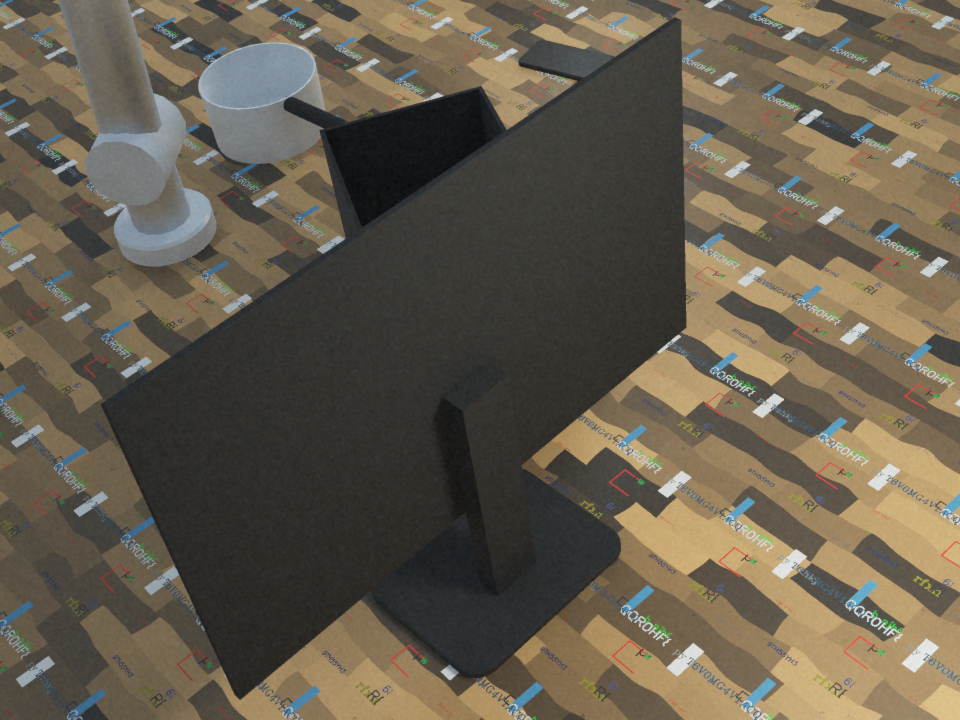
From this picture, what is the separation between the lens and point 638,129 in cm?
118.7

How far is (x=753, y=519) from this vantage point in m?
1.376

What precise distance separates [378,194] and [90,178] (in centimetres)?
37.0

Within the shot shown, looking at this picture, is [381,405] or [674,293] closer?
[381,405]

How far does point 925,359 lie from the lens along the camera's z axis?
59.21 inches

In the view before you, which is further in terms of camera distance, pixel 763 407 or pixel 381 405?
pixel 763 407

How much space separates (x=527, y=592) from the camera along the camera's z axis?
133.3 centimetres

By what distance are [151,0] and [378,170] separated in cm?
89.5

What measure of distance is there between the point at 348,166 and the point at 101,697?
2.204 feet

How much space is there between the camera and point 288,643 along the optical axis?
1.166 m

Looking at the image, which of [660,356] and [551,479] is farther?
[660,356]

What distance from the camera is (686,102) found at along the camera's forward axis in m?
1.909

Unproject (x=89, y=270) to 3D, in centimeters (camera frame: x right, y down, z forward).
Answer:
(-52.1, -11.9, 179.9)

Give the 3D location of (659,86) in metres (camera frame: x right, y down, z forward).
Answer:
(0.157, -0.239, 1.180)

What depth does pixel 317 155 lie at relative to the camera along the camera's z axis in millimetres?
1925

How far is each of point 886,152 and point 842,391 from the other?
44.4 centimetres

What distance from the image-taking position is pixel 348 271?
1.005 m

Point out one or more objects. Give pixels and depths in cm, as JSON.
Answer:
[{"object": "monitor", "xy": [426, 390], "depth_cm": 114.1}]
